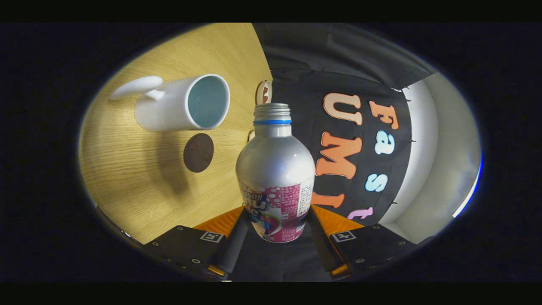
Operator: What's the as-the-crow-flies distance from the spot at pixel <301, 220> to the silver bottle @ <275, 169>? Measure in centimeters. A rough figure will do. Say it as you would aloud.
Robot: eight centimetres
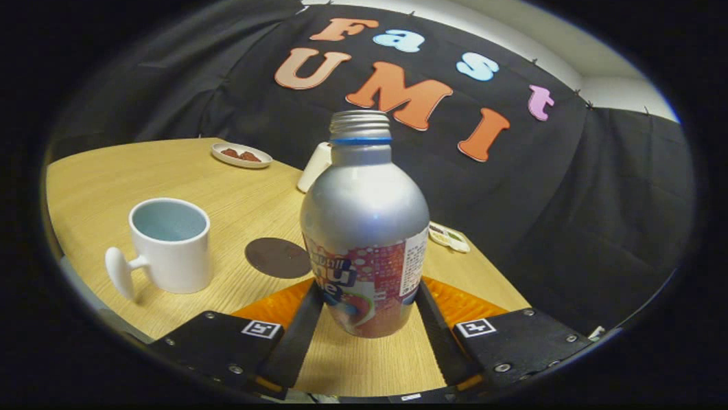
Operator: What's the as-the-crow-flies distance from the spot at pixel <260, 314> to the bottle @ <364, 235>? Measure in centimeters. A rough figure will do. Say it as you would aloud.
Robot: seven centimetres
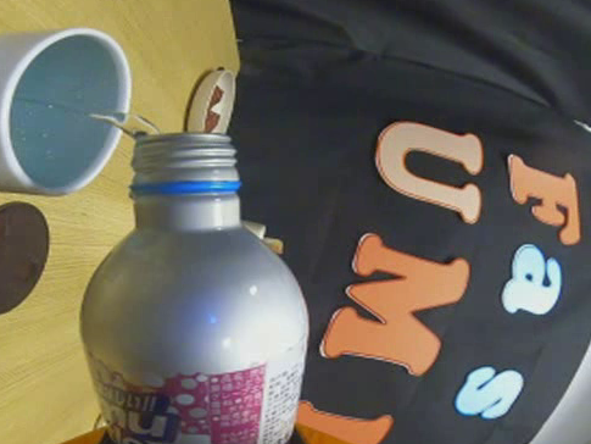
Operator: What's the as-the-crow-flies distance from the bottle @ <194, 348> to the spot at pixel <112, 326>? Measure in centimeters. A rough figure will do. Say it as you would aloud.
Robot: two centimetres
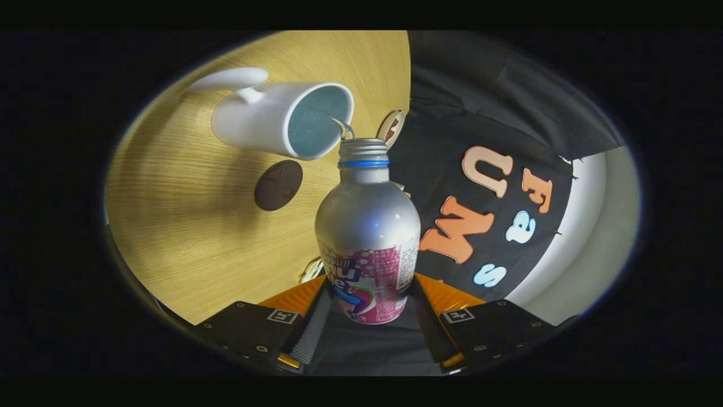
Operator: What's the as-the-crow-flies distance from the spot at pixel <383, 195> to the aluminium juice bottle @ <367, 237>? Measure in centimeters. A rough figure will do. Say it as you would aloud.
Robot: three centimetres
